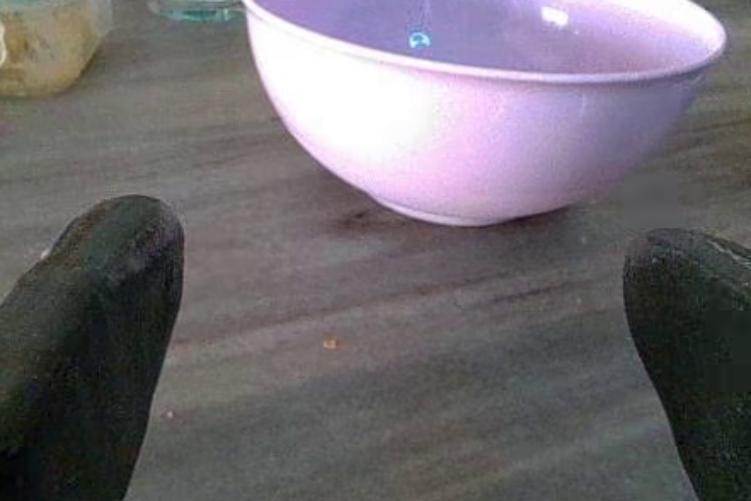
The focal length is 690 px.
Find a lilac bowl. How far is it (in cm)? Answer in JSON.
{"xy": [474, 86], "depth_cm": 15.5}
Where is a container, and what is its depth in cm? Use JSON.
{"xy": [16, 9], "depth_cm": 25.0}
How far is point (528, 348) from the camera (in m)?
0.169
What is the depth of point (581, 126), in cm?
16.1
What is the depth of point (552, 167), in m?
0.168
